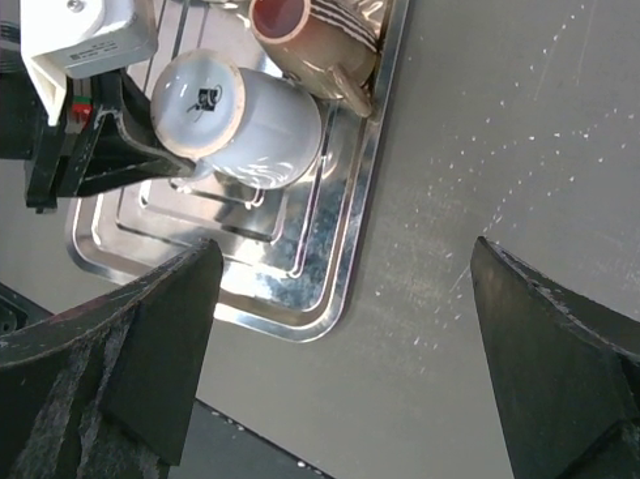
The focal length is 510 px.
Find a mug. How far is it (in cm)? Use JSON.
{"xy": [244, 124], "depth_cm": 30.4}
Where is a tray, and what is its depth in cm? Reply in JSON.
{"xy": [288, 242], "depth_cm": 38.4}
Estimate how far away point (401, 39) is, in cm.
37.0
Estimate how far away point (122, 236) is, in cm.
43.2
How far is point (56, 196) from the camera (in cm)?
29.2
